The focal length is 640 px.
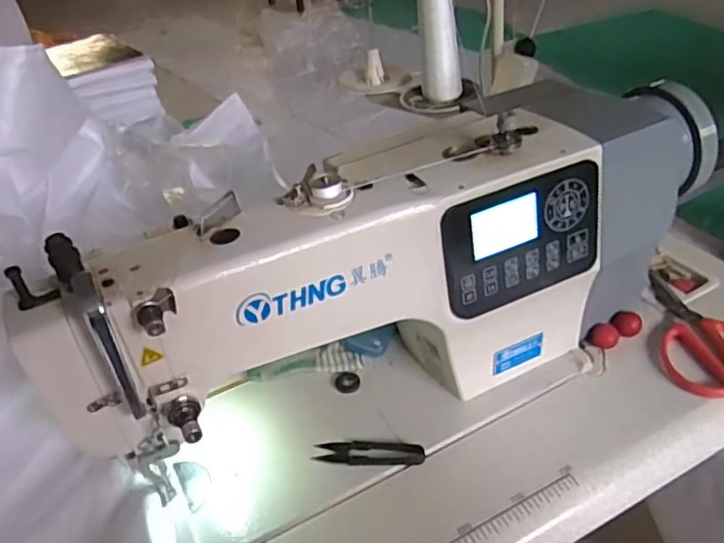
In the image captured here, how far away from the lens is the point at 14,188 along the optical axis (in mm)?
919

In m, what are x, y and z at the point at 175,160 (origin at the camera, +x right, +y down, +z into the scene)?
(-0.433, -0.258, 1.487)

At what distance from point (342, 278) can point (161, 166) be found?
3.595 ft

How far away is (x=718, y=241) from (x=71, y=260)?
2.16m

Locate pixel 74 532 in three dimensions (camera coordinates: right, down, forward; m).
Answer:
(-0.234, 0.212, 0.519)

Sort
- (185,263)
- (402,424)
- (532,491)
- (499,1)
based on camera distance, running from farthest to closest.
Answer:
(499,1) → (402,424) → (532,491) → (185,263)

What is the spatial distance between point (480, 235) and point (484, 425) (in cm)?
18.8

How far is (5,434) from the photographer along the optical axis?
0.54 metres

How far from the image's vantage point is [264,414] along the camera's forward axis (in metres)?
0.62

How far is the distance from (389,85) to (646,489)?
71.8 centimetres

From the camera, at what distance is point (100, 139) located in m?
1.09

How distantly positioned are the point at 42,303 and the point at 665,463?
51.6 cm

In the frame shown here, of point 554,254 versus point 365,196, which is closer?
point 365,196

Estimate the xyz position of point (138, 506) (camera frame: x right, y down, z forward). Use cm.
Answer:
(-19.2, 20.2, 54.7)

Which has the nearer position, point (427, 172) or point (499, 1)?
point (427, 172)

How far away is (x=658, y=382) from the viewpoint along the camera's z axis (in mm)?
608

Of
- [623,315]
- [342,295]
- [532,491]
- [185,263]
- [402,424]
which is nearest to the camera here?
[185,263]

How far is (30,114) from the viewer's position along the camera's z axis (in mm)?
894

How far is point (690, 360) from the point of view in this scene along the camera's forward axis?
0.63m

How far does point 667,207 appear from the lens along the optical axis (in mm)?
616

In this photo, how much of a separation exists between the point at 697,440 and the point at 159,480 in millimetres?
477

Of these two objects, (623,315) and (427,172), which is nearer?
(427,172)

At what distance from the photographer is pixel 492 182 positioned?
493mm
